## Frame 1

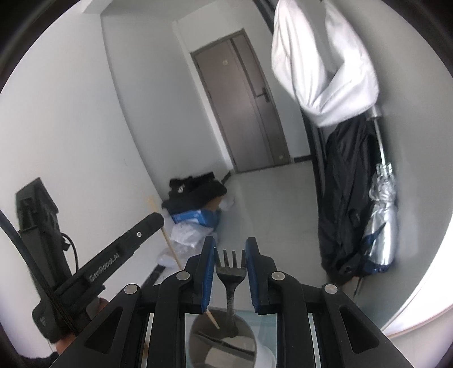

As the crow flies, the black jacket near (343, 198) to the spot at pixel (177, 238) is 1.18 meters.
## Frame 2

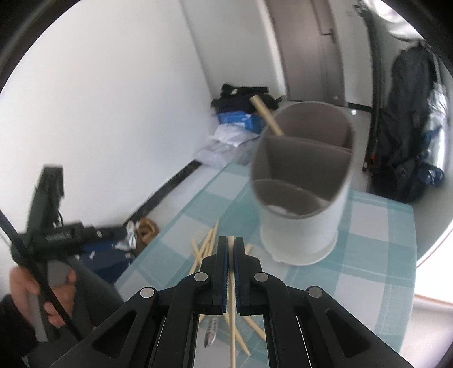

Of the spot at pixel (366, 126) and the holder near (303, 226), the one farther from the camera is the spot at pixel (366, 126).
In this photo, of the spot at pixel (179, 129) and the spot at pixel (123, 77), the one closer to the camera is the spot at pixel (123, 77).
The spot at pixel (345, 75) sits 1.39 meters from the camera.
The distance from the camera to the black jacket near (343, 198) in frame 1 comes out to 0.29 meters.
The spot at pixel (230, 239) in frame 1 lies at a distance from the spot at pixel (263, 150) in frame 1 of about 1.47 meters.
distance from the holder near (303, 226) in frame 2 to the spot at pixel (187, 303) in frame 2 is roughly 0.12 meters
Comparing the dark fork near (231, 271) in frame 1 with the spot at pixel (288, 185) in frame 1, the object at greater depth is the spot at pixel (288, 185) in frame 1.
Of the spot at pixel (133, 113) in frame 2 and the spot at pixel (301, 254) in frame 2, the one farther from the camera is the spot at pixel (133, 113) in frame 2.
